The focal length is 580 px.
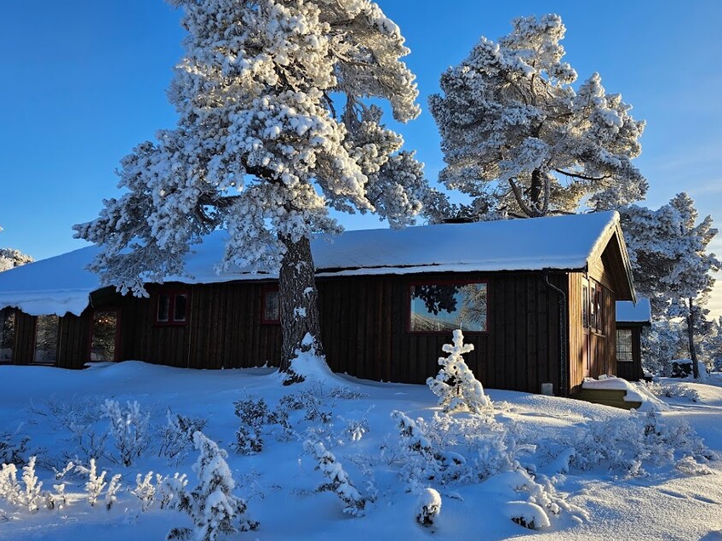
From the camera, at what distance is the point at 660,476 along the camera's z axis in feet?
17.1

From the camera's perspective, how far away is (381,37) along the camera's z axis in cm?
1298

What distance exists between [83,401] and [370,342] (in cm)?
593

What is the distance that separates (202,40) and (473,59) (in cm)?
1447

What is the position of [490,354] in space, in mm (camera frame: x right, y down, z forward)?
(2736, 1760, 12089)

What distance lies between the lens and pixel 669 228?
2178 cm

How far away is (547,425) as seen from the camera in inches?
286

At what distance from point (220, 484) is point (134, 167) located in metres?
9.49

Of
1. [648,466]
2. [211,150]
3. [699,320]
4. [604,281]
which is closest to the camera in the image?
[648,466]

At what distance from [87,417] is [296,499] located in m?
4.71

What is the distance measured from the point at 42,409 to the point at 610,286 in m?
15.0

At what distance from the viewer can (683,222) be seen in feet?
73.7

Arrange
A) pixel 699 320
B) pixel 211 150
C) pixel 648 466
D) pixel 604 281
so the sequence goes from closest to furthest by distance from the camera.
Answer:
pixel 648 466, pixel 211 150, pixel 604 281, pixel 699 320

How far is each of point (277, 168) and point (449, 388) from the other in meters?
5.02

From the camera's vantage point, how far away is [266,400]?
9767 mm

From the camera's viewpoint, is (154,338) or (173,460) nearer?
(173,460)

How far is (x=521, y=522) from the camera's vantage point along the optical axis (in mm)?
4037

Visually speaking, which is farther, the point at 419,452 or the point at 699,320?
the point at 699,320

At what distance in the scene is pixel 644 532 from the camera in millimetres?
3920

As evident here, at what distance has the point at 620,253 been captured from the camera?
15.6 metres

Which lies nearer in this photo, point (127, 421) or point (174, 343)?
point (127, 421)

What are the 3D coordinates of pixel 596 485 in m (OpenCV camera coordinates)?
(2.04, 1.86, 4.92)

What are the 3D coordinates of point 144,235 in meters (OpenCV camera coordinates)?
(-4.56, -0.75, 12.72)
